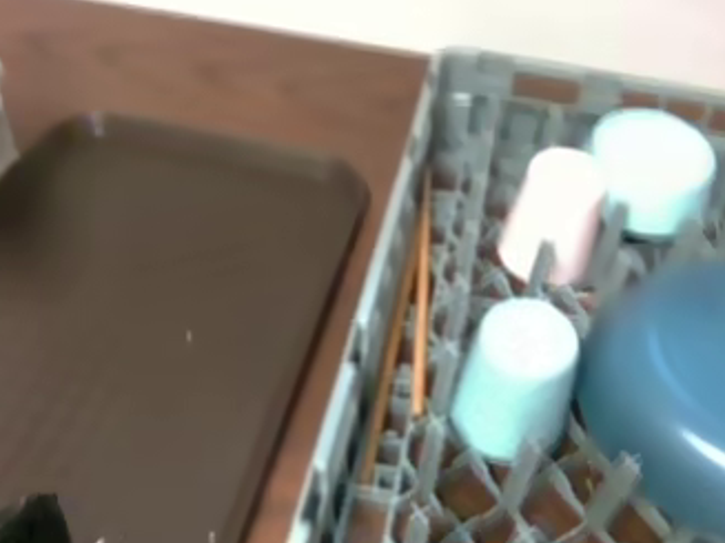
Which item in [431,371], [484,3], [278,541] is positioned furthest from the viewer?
[484,3]

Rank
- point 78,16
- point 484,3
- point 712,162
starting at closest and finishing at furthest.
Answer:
point 712,162 < point 484,3 < point 78,16

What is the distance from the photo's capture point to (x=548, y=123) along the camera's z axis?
0.643 meters

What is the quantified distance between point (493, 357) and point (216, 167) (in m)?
0.364

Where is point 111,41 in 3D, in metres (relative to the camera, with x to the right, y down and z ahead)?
(-0.272, -0.252, 0.806)

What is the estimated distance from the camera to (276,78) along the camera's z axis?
30.25 inches

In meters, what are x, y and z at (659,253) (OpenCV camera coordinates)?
(0.242, -0.014, 0.573)

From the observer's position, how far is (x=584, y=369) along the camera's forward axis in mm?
440

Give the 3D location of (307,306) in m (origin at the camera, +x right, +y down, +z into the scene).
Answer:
(-0.041, 0.027, 0.555)

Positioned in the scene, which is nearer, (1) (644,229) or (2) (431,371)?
(2) (431,371)

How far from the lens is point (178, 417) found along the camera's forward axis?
489 millimetres

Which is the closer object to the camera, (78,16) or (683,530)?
(683,530)

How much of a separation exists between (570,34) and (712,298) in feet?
1.350

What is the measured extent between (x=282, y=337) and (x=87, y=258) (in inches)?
6.94

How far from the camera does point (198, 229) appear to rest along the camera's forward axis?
612 mm

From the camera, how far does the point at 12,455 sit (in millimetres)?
467

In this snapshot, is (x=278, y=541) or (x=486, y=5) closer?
(x=278, y=541)

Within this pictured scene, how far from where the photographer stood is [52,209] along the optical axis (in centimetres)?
62.0

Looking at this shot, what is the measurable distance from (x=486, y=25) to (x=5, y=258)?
0.518 m

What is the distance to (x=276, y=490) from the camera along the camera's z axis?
0.453 meters

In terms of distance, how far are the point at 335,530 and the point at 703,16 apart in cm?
60.9

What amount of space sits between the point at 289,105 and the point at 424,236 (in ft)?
0.823

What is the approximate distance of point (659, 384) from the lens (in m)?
0.396
